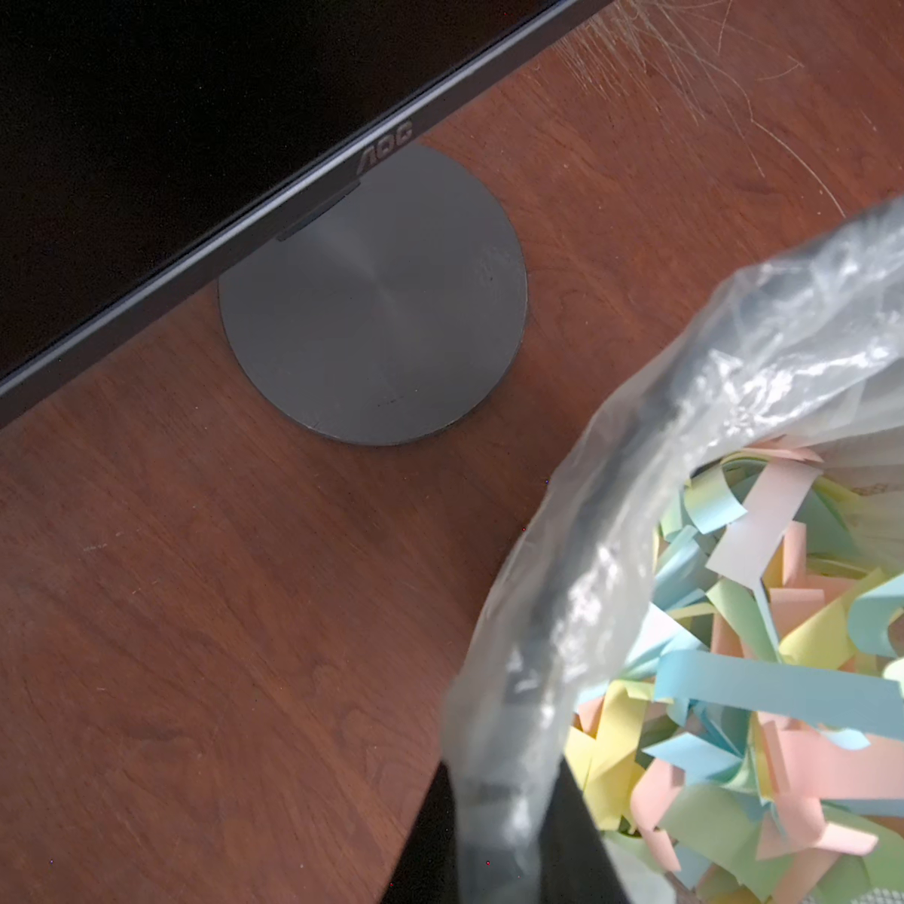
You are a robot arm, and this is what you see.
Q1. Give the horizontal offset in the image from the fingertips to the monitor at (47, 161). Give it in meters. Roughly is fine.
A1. Left by 0.11 m.

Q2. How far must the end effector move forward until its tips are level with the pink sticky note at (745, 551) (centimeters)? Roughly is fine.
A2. Around 10 cm.

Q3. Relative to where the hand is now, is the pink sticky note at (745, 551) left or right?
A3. Right.

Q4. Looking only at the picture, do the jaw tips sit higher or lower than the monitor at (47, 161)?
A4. Lower.

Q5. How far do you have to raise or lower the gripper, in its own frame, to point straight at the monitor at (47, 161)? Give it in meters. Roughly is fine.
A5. Up by 0.09 m.

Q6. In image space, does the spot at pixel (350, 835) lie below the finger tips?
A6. Yes.

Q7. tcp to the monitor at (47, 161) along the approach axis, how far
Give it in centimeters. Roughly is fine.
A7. Around 7 cm.

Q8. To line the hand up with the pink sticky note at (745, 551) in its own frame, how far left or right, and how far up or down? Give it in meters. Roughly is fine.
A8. Right by 0.09 m / down by 0.03 m.

